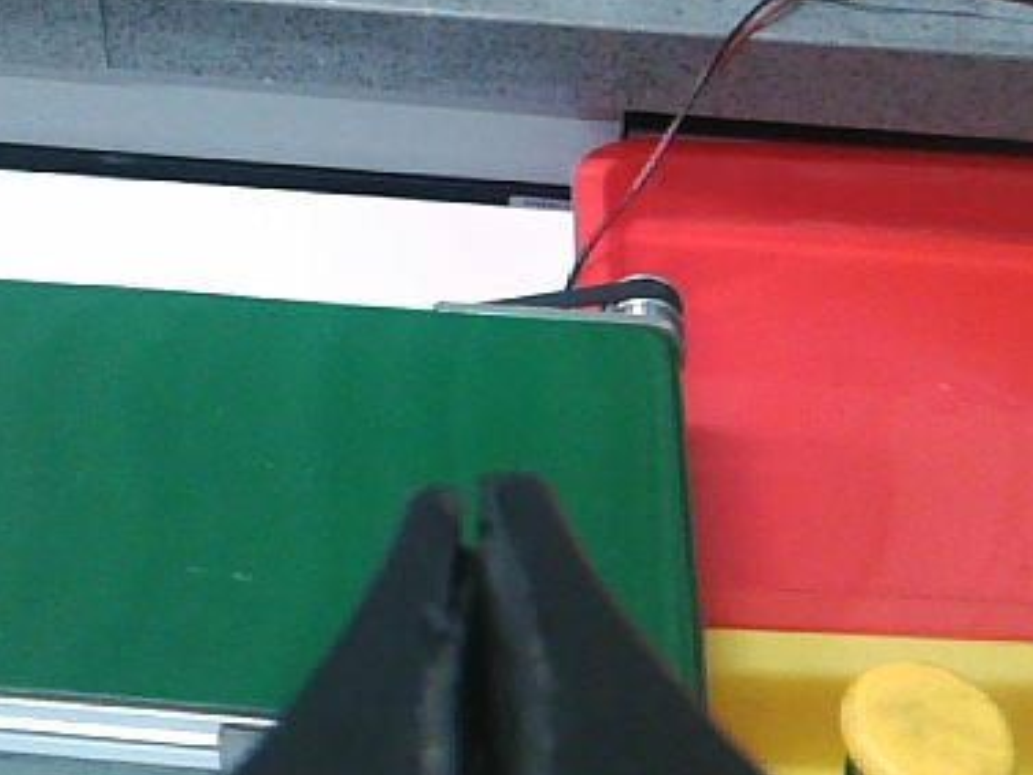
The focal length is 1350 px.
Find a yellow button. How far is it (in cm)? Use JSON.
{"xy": [930, 743], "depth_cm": 29.9}
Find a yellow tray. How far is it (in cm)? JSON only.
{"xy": [779, 683], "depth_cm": 36.9}
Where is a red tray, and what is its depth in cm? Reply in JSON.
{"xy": [1009, 395], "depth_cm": 50.7}
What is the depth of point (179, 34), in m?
0.555
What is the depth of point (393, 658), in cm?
8.4
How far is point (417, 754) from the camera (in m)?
0.074
